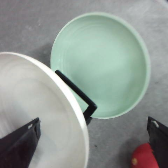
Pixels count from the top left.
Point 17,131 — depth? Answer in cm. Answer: around 10.3 cm
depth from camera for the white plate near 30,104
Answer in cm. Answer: around 26.7 cm
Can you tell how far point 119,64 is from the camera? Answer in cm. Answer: around 31.0 cm
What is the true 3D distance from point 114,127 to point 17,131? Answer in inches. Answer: around 12.7 in
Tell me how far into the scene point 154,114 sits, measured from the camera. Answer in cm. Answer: around 44.8 cm
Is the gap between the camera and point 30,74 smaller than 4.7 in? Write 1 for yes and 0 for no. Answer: 0
